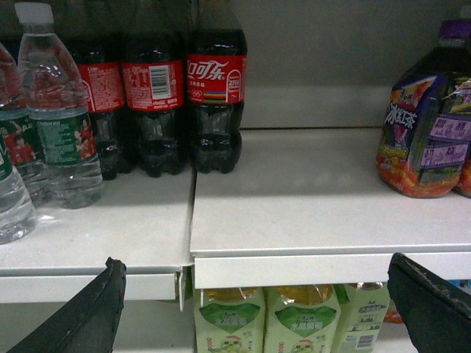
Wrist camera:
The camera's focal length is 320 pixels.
Looking down the gripper's axis, the fingertips are behind the purple-labelled pack seen at (427, 125) by 27 centimeters.
To be level with the cola bottles seen at (214, 98), the gripper must still advance 33 centimeters.
In the left-right direction, the cola bottles seen at (214, 98) is displaced from the claw by 3 centimeters left.
Relative to the end effector, the purple-labelled pack seen at (427, 125) falls on the right.
